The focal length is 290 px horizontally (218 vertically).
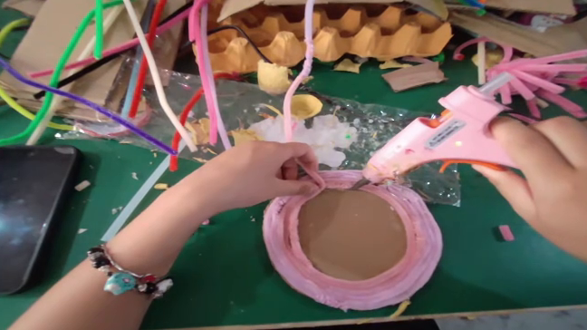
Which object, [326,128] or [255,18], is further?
[255,18]

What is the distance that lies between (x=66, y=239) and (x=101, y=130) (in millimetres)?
142

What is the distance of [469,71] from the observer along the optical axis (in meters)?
0.385

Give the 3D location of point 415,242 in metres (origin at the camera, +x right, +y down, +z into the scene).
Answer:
(0.097, 0.084, 0.235)

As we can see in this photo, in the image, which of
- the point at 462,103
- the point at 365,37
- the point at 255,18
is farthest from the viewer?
the point at 255,18

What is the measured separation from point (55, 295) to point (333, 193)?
0.215m

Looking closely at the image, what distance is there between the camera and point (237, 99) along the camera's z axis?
311mm

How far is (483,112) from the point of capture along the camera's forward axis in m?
0.182

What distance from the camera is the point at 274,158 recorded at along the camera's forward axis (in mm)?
215

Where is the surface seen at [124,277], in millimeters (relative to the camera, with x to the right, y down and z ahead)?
(-95, 83, 147)

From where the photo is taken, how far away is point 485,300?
8.77 inches

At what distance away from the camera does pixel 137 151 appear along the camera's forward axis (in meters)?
0.271

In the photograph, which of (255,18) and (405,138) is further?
(255,18)

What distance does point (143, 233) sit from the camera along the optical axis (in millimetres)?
160

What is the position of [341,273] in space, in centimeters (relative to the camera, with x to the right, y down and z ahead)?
(3.6, 11.0, 21.3)

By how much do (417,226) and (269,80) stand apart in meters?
0.230

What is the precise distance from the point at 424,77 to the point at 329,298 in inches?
13.10

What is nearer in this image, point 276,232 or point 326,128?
point 276,232

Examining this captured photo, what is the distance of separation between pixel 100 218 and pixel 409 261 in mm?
258

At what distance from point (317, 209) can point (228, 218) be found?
78mm

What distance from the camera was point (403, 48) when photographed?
362 millimetres

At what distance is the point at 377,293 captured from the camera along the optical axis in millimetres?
206

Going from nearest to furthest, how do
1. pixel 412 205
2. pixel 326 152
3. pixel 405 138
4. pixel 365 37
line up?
1. pixel 405 138
2. pixel 412 205
3. pixel 326 152
4. pixel 365 37
